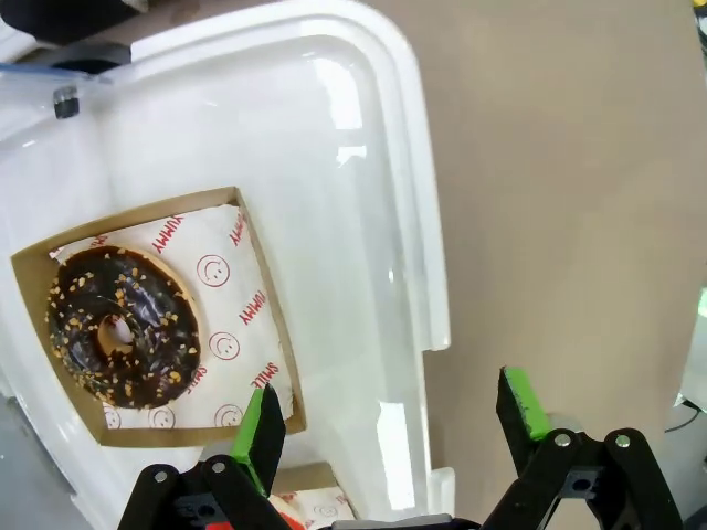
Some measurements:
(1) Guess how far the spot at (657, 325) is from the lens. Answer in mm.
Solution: 250 millimetres
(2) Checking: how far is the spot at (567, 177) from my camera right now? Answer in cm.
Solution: 20.9 centimetres
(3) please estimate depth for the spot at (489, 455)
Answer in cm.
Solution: 27.0 centimetres
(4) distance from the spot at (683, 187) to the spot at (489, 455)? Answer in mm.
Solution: 249 millimetres
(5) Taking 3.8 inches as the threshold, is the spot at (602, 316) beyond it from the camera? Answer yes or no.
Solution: yes
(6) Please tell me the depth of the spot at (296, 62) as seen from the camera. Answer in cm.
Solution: 16.9 centimetres
